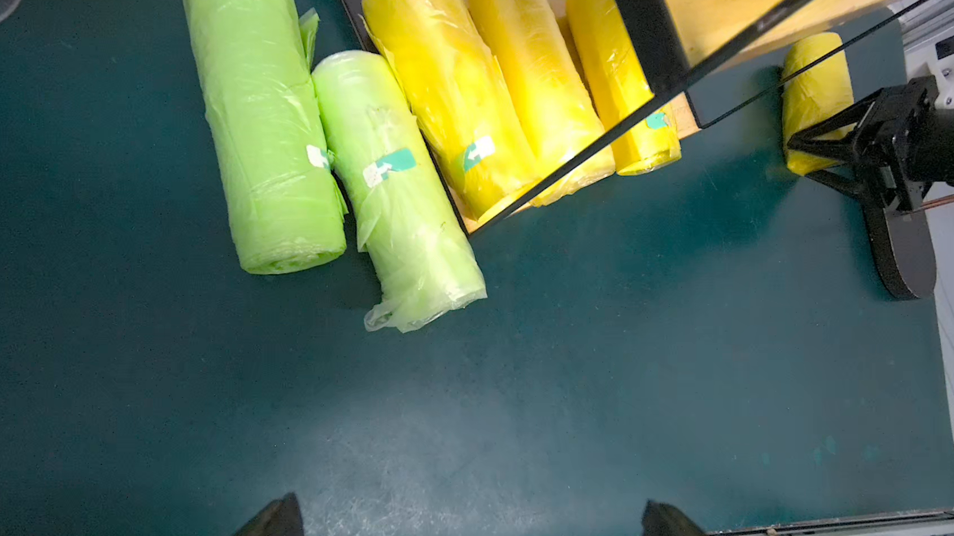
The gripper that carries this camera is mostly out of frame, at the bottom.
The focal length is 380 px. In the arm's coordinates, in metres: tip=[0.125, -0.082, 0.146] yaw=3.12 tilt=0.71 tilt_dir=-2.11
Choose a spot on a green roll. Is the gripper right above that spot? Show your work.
Green roll: at (412, 238)
Where the gripper would land: (378, 433)
Error right in the picture ~ 0.006 m
Error up in the picture ~ 0.098 m
Picture right, in the arm's axes = (cos(yaw), sin(yaw)) = (cos(3.12), sin(3.12)) = (-1.000, 0.022)
Picture up, in the arm's axes = (-sin(yaw), cos(yaw)) = (-0.022, -1.000)
Move = error right * picture right + error up * picture up = 0.006 * (-1.000, 0.022) + 0.098 * (-0.022, -1.000) = (-0.008, -0.098) m
Target = tip + move = (0.125, -0.082) + (-0.008, -0.098) = (0.117, -0.180) m
Distance to move = sqrt((-0.008)**2 + (-0.098)**2) = 0.098 m
Lined up (within 0.02 m)? 0.098 >= 0.02, so no
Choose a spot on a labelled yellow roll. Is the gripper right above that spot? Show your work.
Labelled yellow roll: at (510, 7)
Where the gripper would land: (378, 433)
Error right in the picture ~ 0.060 m
Error up in the picture ~ 0.234 m
Picture right, in the arm's axes = (cos(yaw), sin(yaw)) = (cos(3.12), sin(3.12)) = (-1.000, 0.022)
Picture up, in the arm's axes = (-sin(yaw), cos(yaw)) = (-0.022, -1.000)
Move = error right * picture right + error up * picture up = 0.060 * (-1.000, 0.022) + 0.234 * (-0.022, -1.000) = (-0.065, -0.233) m
Target = tip + move = (0.125, -0.082) + (-0.065, -0.233) = (0.060, -0.315) m
Distance to move = sqrt((-0.065)**2 + (-0.233)**2) = 0.242 m
Lined up (within 0.02 m)? 0.242 >= 0.02, so no
